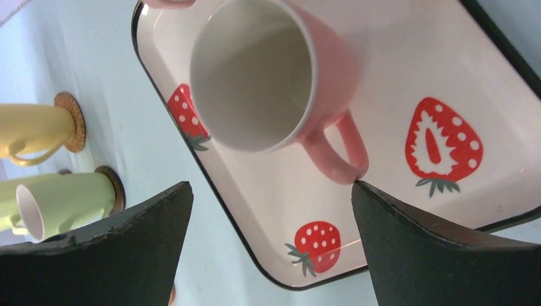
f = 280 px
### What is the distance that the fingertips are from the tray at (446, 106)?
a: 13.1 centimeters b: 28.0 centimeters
a

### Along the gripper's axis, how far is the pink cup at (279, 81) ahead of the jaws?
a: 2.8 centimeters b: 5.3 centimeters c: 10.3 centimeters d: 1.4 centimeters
c

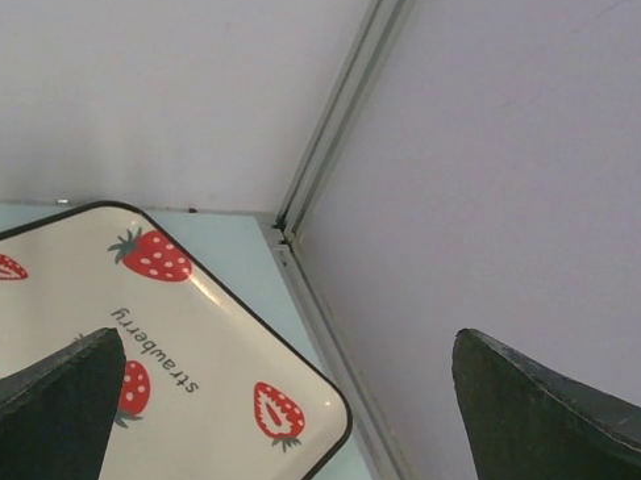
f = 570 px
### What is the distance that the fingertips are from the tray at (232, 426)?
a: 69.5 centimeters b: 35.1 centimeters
b

